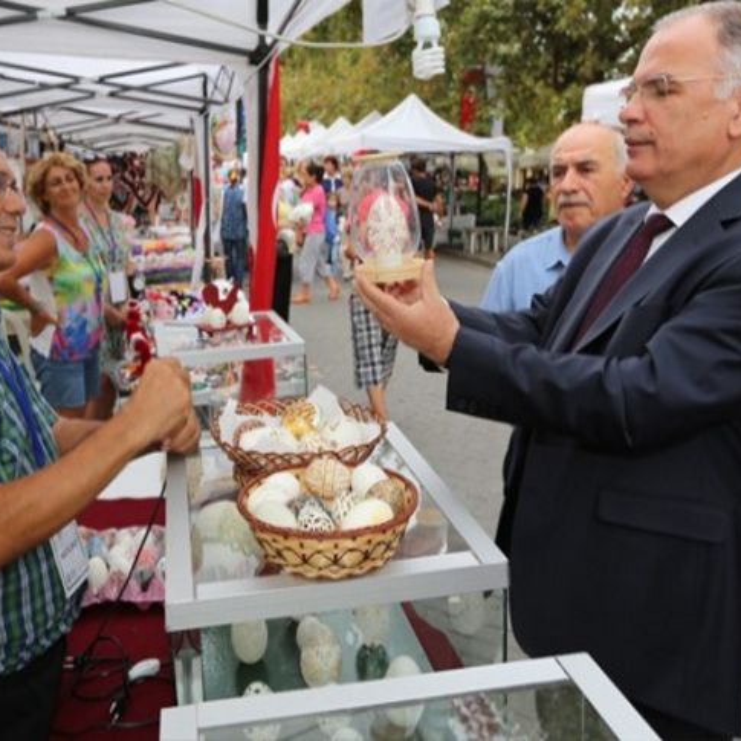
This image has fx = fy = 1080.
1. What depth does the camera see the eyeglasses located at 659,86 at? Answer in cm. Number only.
153.1
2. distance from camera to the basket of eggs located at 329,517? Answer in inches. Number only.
51.5
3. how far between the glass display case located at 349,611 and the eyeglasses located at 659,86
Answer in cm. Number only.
85.6
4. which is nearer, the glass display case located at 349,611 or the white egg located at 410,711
white egg
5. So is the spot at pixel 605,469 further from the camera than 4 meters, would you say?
No.
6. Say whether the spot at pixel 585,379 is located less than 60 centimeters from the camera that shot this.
No.
